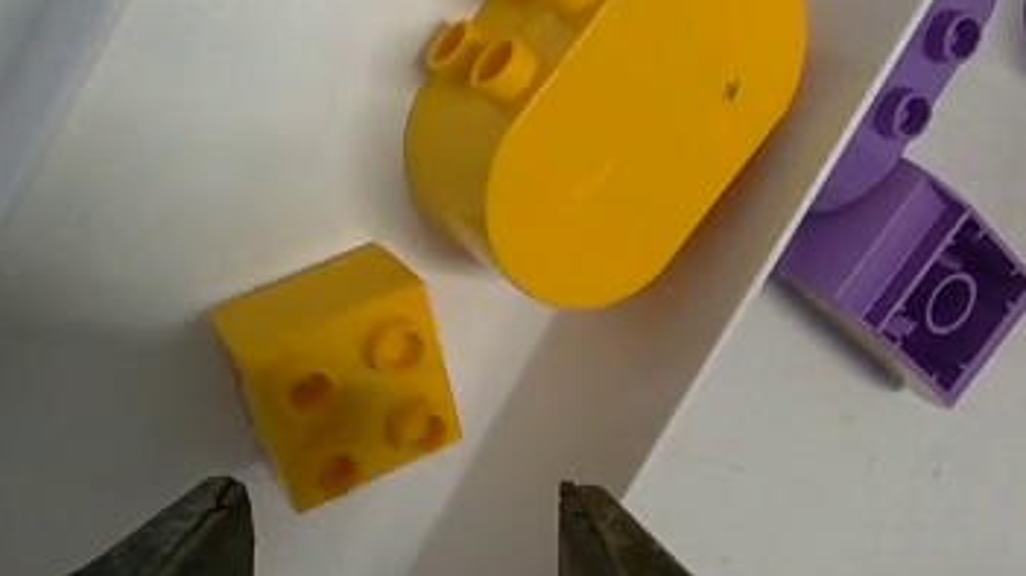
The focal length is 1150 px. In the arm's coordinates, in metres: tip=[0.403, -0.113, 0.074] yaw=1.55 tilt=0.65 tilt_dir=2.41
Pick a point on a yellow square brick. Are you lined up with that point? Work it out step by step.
Yellow square brick: pixel (340, 372)
Spot straight below the gripper: (306, 403)
Gap right in the image ≈ 0.007 m
Gap up in the image ≈ 0.003 m
Image right, in the arm's axes = (cos(yaw), sin(yaw)) = (cos(1.55), sin(1.55)) = (0.021, 1.000)
Image up, in the arm's axes = (-sin(yaw), cos(yaw)) = (-1.000, 0.021)
Move = gap right * image right + gap up * image up = 0.007 * (0.021, 1.000) + 0.003 * (-1.000, 0.021) = (-0.003, 0.007) m
Target = tip + move = (0.403, -0.113) + (-0.003, 0.007) = (0.400, -0.106) m
Distance to move = sqrt((-0.003)^2 + 0.007^2) = 0.008 m
Lined up (within 0.02 m)? 0.008 < 0.02, so yes
